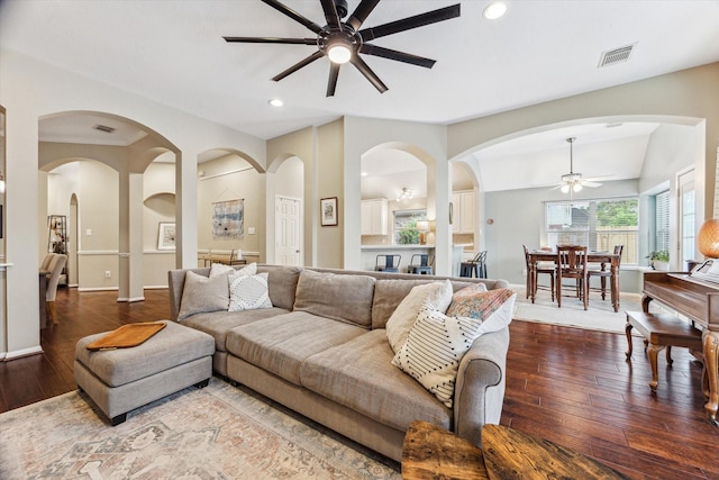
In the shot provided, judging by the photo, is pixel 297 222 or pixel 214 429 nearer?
pixel 214 429

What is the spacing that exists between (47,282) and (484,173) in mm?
8169

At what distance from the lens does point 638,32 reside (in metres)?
2.64

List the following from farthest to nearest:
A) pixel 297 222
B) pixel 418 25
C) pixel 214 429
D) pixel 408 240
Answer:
pixel 408 240
pixel 297 222
pixel 418 25
pixel 214 429

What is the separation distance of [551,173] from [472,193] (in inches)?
67.0

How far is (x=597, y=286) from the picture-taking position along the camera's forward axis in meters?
6.54

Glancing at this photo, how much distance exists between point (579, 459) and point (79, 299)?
7548 mm

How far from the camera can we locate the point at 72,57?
3.04m

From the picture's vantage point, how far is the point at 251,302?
2.93 m

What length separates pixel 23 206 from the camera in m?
2.95

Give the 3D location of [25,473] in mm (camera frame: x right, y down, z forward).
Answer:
(-1636, 1144, 1481)

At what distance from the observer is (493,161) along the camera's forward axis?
22.9ft

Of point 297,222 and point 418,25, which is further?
point 297,222

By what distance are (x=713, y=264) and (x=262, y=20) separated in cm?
423

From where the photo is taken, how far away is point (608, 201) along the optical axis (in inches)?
254

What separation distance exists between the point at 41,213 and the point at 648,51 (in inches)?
419

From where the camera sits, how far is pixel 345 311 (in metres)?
2.54

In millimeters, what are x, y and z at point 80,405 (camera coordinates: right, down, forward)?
(-1919, 1135, 2080)

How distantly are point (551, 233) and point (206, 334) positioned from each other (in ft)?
24.1

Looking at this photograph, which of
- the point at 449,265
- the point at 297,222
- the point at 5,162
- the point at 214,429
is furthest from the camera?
the point at 297,222

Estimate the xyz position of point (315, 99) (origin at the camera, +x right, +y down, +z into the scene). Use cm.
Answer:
(-59, -186, 400)

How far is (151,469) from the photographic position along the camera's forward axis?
1512mm
